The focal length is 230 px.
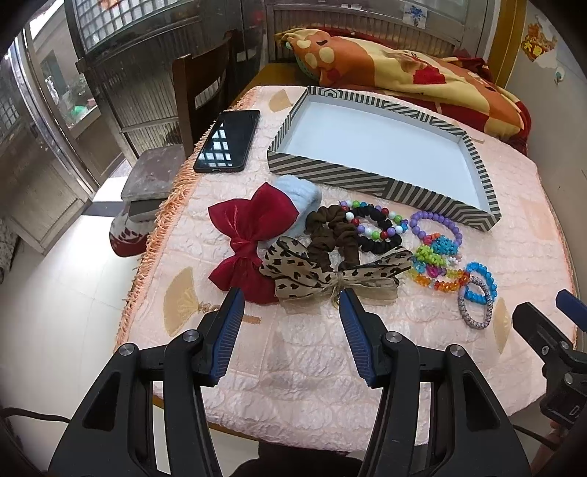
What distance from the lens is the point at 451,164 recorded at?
0.300 metres

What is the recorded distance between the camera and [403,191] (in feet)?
0.773

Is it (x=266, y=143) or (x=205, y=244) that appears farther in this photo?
(x=266, y=143)

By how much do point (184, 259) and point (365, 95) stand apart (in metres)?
0.394

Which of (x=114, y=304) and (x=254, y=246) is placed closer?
(x=254, y=246)

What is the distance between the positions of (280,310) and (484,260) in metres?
0.269

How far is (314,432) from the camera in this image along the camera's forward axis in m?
0.140

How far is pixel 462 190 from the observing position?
0.271m

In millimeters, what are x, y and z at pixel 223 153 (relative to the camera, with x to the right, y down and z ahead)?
(-96, -123, 295)

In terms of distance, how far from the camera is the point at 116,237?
28.95 inches

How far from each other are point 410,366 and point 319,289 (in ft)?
0.430

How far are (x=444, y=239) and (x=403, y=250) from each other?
7.8 cm

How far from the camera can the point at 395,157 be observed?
300 mm

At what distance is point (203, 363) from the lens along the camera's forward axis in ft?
0.221

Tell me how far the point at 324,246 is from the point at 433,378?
15.5 cm

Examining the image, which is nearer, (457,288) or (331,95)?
(457,288)

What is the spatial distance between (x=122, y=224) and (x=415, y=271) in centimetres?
95.1

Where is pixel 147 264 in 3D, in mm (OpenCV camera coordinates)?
(-163, 27, 219)

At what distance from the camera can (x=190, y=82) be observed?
12.93 inches

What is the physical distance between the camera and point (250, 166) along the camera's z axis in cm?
28.9

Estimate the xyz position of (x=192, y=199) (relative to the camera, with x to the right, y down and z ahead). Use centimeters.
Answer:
(-12.3, -5.2, 26.2)

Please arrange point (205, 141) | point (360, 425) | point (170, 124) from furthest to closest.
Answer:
point (170, 124) → point (205, 141) → point (360, 425)

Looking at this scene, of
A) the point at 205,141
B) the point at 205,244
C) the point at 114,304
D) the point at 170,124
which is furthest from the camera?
the point at 114,304
